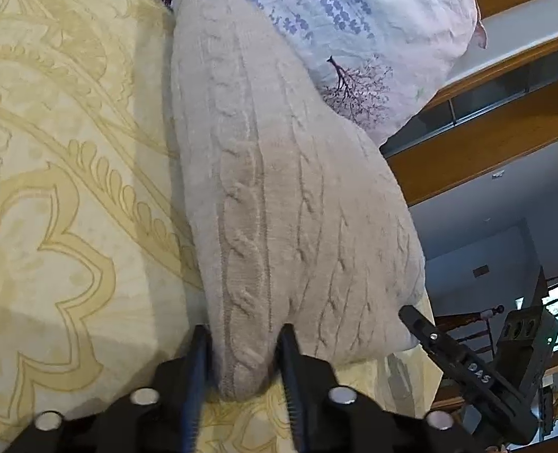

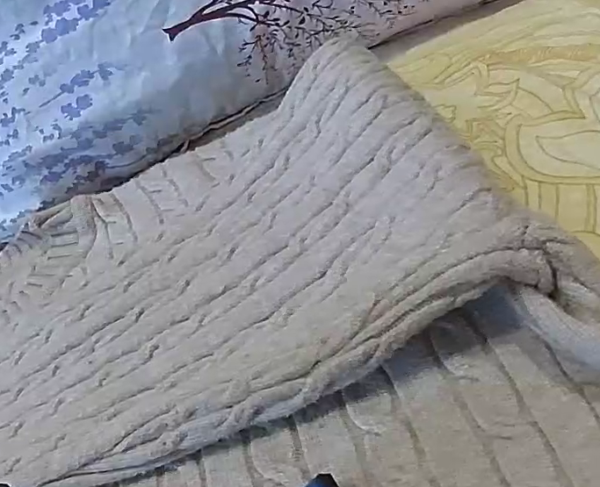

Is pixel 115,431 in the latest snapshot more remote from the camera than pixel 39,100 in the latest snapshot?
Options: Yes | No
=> No
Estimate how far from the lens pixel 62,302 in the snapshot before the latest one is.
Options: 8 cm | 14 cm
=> 8 cm
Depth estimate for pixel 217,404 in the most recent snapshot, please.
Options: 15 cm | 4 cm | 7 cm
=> 15 cm
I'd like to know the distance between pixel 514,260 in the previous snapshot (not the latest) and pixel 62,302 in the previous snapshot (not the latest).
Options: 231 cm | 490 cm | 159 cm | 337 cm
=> 490 cm
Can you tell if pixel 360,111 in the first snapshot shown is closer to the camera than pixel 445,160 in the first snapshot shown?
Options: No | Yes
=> Yes
